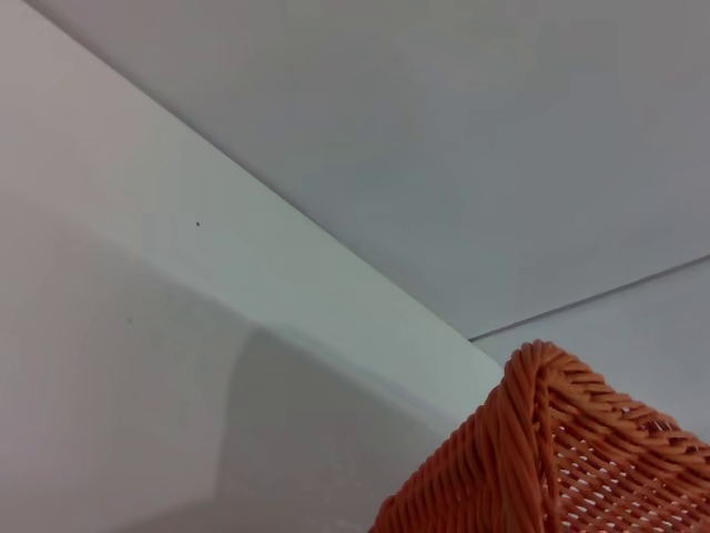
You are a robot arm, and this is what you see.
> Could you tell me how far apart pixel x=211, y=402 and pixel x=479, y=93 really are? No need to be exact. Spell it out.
Seventeen centimetres
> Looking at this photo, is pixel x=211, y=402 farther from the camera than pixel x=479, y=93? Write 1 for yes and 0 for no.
0
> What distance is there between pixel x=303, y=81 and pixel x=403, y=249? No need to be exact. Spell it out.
Thirteen centimetres
